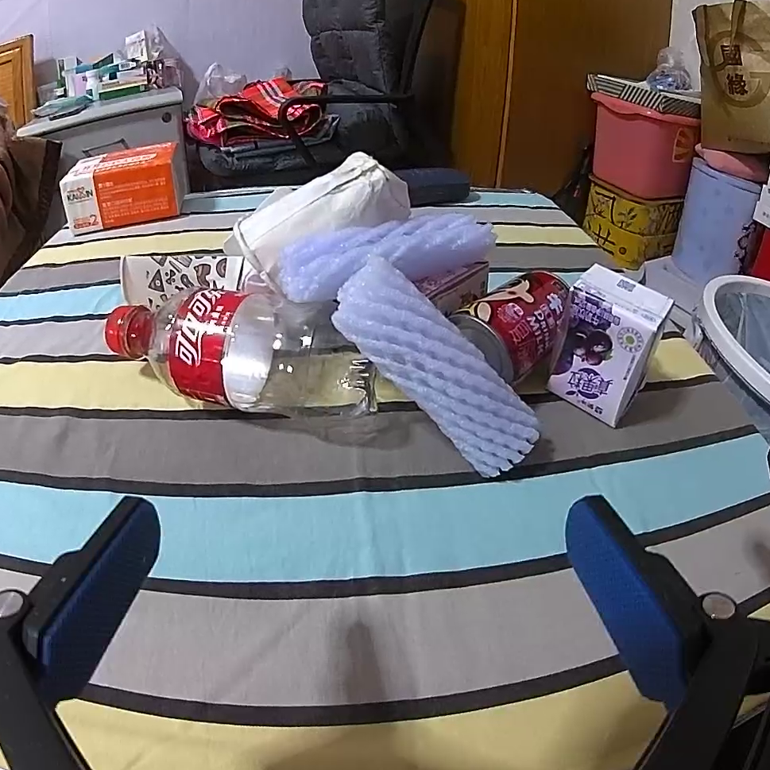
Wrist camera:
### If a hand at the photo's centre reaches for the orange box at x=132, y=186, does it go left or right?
left

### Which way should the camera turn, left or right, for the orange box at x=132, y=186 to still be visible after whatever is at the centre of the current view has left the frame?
left

